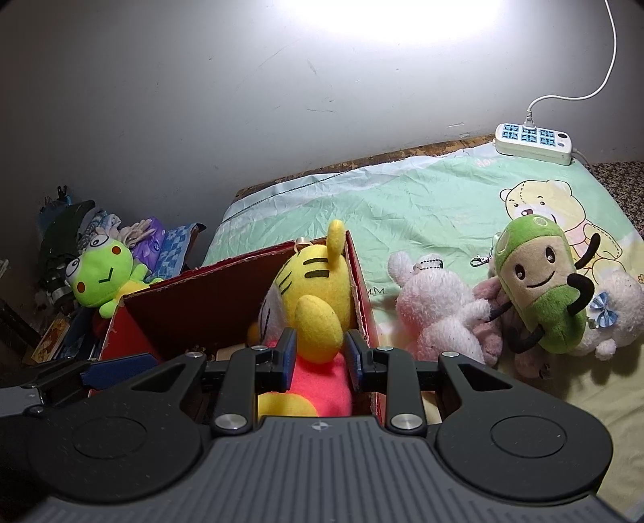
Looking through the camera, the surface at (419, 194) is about 19 in away.
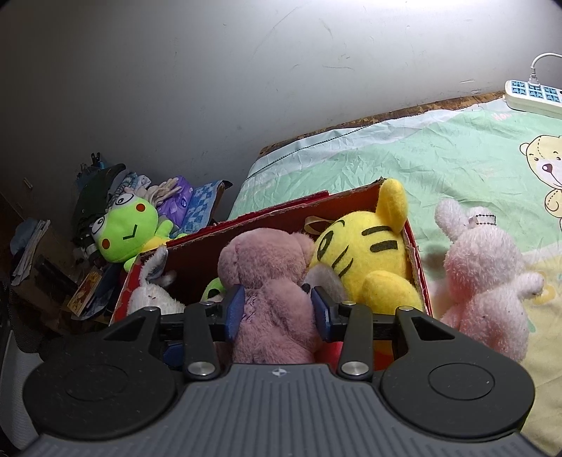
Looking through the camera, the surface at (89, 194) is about 23 in away.
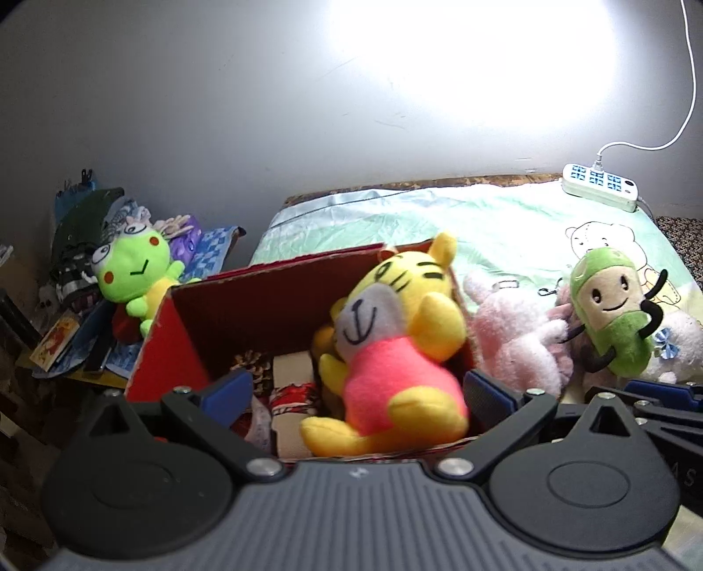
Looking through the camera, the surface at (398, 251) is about 12 in away.
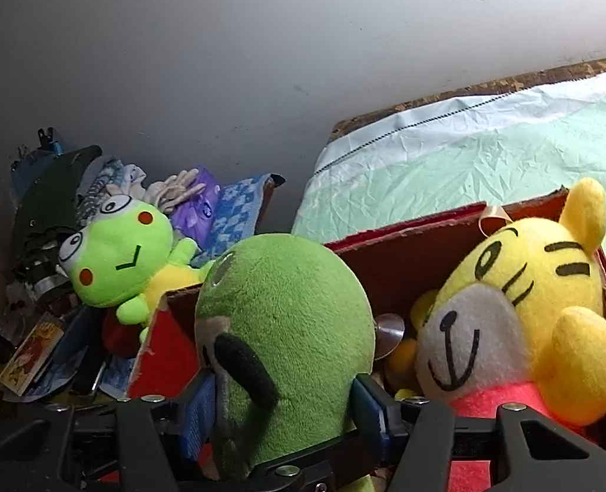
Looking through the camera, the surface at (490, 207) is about 9 in away.
